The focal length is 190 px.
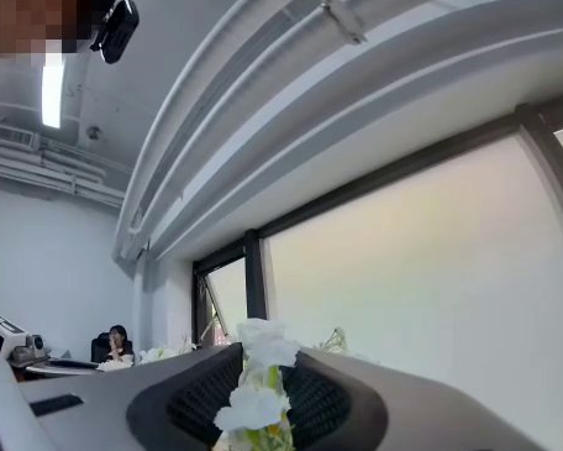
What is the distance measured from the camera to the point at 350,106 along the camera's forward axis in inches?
25.38

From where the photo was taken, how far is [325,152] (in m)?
0.685

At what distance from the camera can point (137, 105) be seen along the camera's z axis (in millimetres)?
1347

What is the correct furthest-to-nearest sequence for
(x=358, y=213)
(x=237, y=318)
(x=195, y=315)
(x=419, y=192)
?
(x=195, y=315) > (x=237, y=318) > (x=358, y=213) > (x=419, y=192)

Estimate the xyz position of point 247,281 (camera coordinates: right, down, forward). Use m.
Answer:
(-0.209, 0.344, 1.108)

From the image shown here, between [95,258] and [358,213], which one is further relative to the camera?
[95,258]

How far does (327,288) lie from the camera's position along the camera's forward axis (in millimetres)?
864

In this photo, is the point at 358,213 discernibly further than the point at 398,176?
Yes

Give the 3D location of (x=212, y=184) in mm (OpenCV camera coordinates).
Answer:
(-389, -241, 1031)

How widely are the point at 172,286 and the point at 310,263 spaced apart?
4.190ft

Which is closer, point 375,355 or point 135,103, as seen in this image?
point 375,355

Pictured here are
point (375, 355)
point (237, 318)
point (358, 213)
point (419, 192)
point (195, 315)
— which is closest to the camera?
point (375, 355)

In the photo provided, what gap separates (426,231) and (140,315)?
243.0 cm

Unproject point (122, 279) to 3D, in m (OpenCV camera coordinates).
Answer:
(-1.869, 0.596, 1.698)

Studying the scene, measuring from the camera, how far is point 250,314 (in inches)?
40.18

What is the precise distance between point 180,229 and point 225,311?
797 mm

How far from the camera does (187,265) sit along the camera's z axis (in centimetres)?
160.8

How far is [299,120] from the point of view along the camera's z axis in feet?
2.467

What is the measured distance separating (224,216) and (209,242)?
399mm

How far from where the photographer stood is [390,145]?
0.655 metres

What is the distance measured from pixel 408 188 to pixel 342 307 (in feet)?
1.960

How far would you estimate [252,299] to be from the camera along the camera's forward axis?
1.037m

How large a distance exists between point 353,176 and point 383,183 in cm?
13.6
